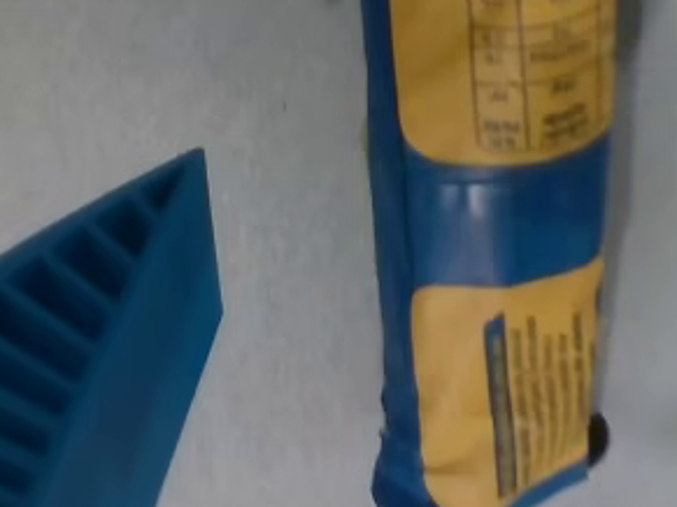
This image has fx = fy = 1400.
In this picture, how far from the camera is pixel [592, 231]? 8.7 inches
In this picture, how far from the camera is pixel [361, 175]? 9.7 inches
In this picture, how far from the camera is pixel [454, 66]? 8.0 inches
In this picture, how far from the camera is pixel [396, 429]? 9.7 inches
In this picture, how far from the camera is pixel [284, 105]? 9.5 inches
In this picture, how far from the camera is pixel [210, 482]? 11.2 inches
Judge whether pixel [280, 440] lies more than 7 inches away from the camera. yes
